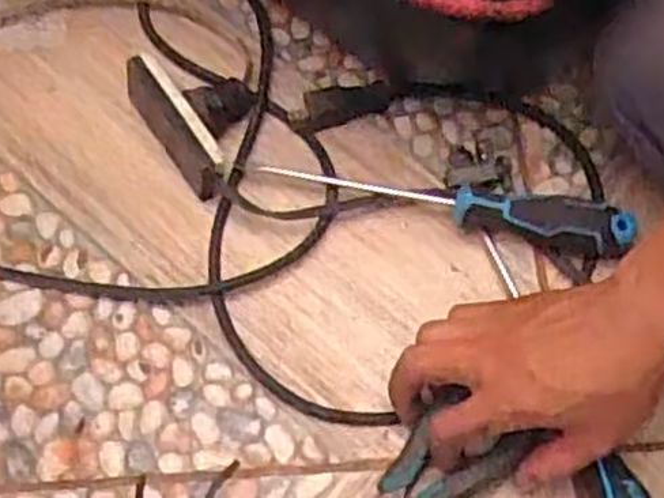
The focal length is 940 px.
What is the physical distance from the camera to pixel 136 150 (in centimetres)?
65.7

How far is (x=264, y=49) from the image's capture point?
0.691 m

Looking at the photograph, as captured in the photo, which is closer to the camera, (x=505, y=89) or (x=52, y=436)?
(x=52, y=436)

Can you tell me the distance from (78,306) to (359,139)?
0.220 m

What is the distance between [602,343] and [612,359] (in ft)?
0.034

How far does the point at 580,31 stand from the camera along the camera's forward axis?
1.898 ft

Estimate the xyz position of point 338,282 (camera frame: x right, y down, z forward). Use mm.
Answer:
(4, 22, 612)

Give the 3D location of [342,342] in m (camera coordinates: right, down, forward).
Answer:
(0.006, 0.060, 0.600)

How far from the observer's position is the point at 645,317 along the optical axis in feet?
1.603

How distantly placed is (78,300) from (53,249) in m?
0.044

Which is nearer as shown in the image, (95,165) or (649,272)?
(649,272)

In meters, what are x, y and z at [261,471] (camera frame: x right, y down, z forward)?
(-0.042, 0.134, 0.565)

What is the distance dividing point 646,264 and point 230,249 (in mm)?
259

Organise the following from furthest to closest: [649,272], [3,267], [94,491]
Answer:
[3,267], [94,491], [649,272]

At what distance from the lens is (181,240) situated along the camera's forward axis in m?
0.626

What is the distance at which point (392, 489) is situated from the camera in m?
0.556

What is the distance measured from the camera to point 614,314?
0.501 meters

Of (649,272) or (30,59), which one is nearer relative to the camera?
(649,272)

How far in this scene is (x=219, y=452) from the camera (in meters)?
0.570

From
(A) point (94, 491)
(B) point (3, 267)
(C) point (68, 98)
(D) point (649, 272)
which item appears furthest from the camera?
(C) point (68, 98)

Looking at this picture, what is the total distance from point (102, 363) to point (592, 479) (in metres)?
0.304

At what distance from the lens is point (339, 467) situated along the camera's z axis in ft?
1.866

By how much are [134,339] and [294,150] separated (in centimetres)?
16.7
